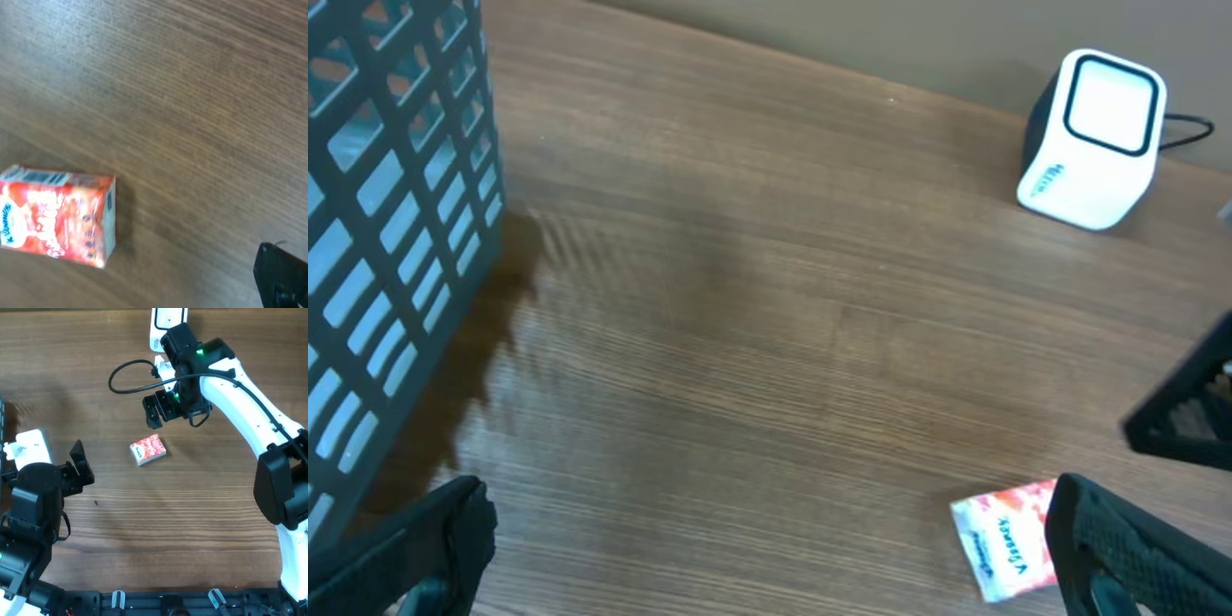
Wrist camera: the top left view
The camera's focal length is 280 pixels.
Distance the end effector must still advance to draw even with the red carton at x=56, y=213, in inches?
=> about 2.3 in
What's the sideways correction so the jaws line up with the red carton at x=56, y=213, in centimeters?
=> left 3.8 cm
